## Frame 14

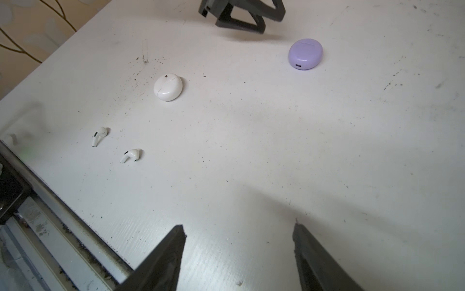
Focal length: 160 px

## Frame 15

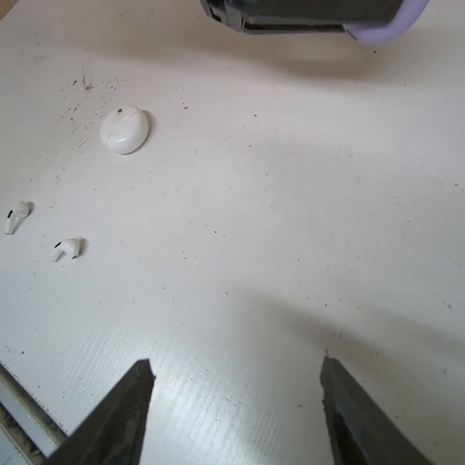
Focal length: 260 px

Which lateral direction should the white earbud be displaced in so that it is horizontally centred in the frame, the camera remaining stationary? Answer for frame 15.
right
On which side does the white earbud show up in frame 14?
left
